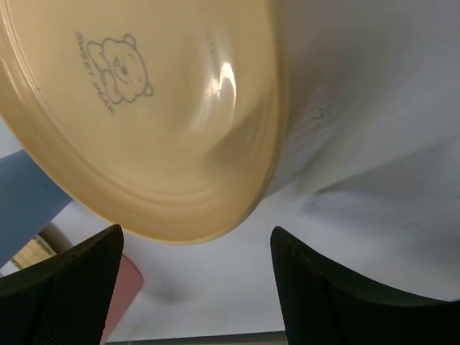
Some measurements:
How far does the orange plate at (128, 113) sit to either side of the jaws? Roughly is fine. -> 4 cm left
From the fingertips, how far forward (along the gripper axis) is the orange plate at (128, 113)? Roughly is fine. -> 7 cm
